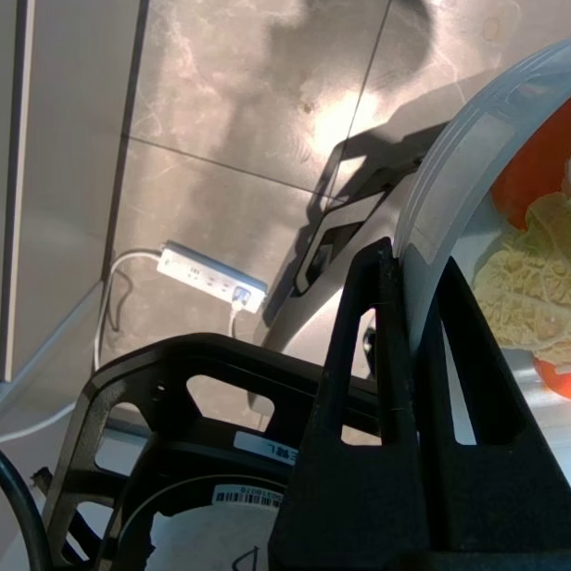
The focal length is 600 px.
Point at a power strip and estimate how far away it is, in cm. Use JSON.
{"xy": [186, 265], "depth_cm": 114.1}
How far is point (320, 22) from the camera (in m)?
0.95
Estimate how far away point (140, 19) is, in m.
0.95
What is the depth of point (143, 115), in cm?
103.5
